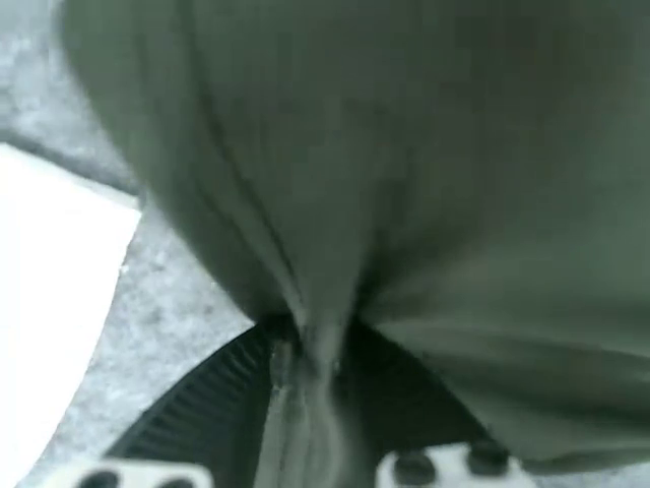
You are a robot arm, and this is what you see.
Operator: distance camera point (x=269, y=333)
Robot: 12.4 centimeters
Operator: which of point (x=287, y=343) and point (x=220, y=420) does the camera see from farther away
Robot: point (x=287, y=343)
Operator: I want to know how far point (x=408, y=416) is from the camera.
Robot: 9.0 centimeters
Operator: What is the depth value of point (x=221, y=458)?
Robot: 8.2 centimeters
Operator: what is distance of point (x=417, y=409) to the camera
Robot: 9.2 centimeters
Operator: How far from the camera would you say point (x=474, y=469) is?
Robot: 7.3 centimeters
